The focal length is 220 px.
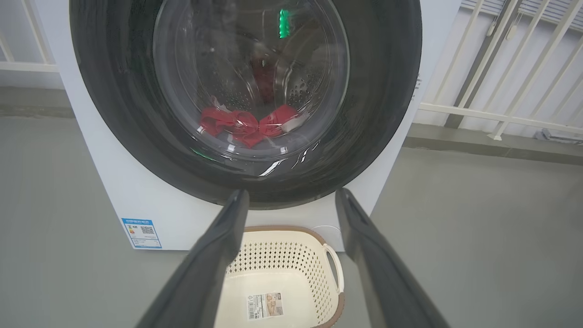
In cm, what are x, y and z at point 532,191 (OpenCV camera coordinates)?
(127.3, 7.0, 112.2)

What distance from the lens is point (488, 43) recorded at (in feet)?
4.074

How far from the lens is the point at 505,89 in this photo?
1396 mm

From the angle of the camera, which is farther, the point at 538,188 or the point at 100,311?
the point at 538,188

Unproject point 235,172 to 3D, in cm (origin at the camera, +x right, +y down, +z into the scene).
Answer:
(-10.7, -0.8, 42.0)

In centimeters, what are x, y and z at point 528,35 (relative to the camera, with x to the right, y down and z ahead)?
(135.2, -81.9, 117.4)

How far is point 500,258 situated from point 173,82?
106.6 centimetres

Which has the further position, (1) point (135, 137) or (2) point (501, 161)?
(2) point (501, 161)

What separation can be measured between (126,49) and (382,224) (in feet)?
2.686

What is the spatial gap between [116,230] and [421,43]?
32.74 inches

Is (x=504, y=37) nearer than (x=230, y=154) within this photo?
No

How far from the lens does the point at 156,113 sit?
360mm

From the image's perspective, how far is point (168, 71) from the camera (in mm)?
361

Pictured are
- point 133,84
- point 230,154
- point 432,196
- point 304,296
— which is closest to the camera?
point 133,84

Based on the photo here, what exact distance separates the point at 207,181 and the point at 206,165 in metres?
0.030

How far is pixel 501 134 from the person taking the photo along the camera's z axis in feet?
5.016

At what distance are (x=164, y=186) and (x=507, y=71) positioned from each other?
6.356 ft

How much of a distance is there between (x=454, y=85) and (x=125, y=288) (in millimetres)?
1888

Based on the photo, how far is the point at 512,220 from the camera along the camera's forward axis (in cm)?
90.0

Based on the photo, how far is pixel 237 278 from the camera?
1.853 ft

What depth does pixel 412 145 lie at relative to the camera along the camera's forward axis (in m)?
1.376

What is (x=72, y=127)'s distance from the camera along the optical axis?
1078 millimetres

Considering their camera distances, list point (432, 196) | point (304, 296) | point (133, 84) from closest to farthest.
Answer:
1. point (133, 84)
2. point (304, 296)
3. point (432, 196)
